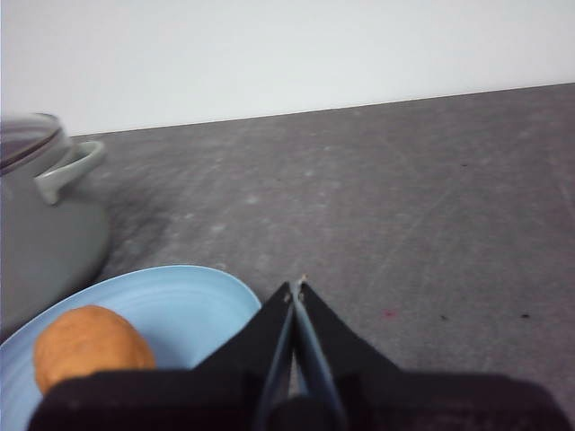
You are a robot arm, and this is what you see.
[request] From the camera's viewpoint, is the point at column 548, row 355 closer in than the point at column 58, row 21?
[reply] Yes.
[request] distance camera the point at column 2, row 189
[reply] Depth: 0.285 metres.
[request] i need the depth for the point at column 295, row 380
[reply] I'd estimate 0.204 metres.
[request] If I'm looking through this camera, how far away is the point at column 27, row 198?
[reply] Approximately 0.302 metres.
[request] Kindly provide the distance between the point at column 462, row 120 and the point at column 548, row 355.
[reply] They're about 0.419 metres apart.
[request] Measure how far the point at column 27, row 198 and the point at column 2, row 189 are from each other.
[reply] Roughly 0.019 metres in a straight line.
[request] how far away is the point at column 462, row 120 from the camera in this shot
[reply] 0.590 metres, roughly.
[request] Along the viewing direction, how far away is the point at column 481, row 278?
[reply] It's about 0.309 metres away.
